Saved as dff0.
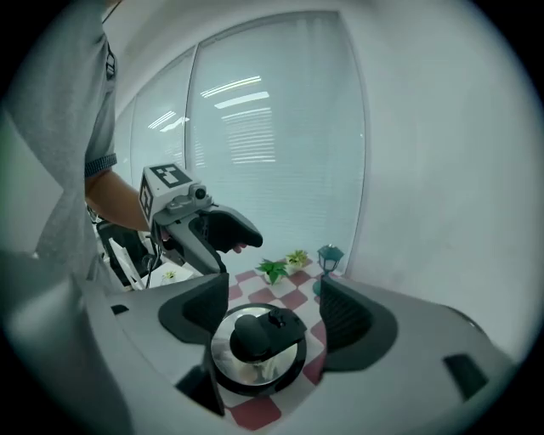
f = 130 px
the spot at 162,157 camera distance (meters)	0.815
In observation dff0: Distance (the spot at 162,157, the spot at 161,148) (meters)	0.083
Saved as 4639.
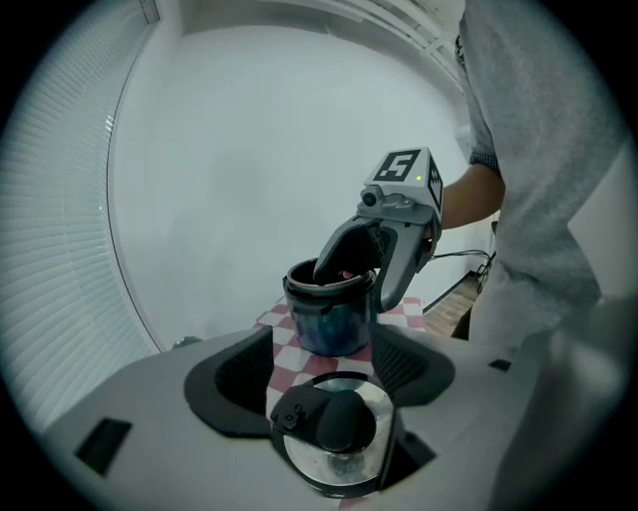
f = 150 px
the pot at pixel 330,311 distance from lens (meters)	0.301
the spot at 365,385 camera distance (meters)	0.231
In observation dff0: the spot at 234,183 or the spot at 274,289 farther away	spot at 234,183
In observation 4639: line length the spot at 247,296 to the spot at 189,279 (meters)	0.294
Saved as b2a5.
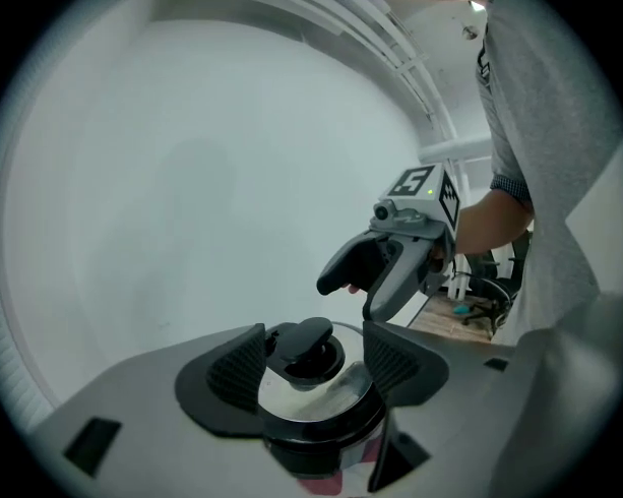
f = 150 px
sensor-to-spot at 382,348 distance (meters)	0.065
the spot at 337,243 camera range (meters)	0.764
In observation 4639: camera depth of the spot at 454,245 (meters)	1.254
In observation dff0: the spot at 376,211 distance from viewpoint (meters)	0.523
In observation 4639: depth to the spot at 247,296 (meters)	0.694
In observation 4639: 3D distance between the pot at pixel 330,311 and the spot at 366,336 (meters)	0.144
